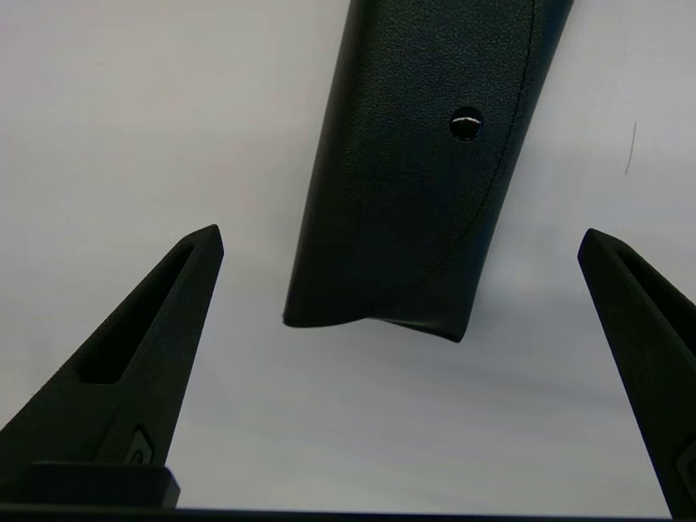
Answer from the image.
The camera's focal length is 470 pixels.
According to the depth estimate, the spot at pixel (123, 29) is 229 millimeters from the camera.
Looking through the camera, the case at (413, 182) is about 159 millimeters away.
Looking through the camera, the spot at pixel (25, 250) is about 277 millimeters away.
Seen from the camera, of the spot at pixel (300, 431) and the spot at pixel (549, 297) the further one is the spot at pixel (300, 431).
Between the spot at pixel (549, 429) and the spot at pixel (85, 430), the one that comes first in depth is the spot at pixel (85, 430).
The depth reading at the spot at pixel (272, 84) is 210 millimeters.
